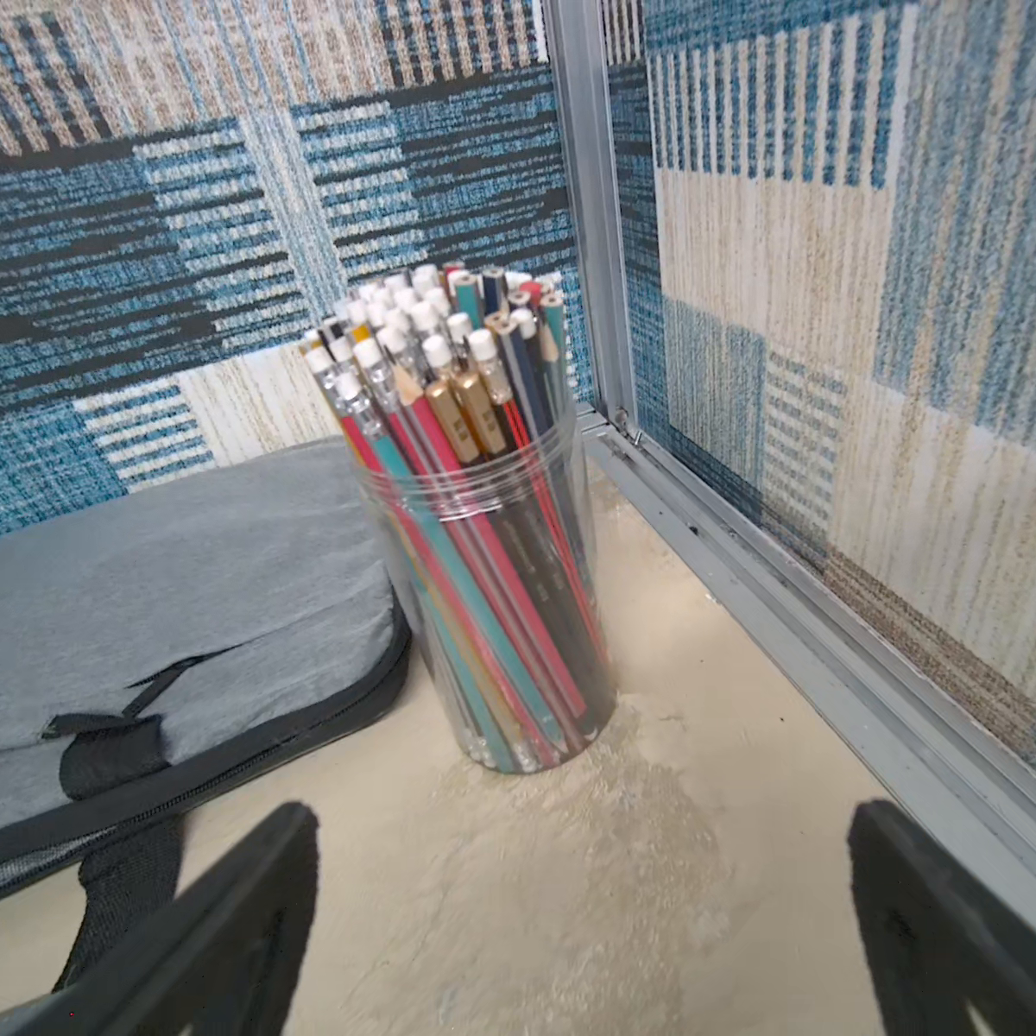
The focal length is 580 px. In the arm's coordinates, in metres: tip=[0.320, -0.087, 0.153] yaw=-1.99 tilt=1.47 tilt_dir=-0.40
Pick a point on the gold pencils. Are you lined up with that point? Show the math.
Gold pencils: pixel (469, 416)
Spot straight below the gripper: below the image
Gap right in the image ~ -0.033 m
Gap up in the image ~ 0.108 m
Image right, in the arm's axes = (cos(yaw), sin(yaw)) = (cos(-1.99), sin(-1.99)) = (-0.407, -0.913)
Image up, in the arm's axes = (-sin(yaw), cos(yaw)) = (0.913, -0.407)
Move = gap right * image right + gap up * image up = -0.033 * (-0.407, -0.913) + 0.108 * (0.913, -0.407) = (0.112, -0.014) m
Goal = tip + move = (0.320, -0.087) + (0.112, -0.014) = (0.432, -0.101) m
Distance to move = sqrt(0.112**2 + (-0.014)**2) = 0.113 m
Lined up (within 0.02 m)? 0.113 >= 0.02, so no
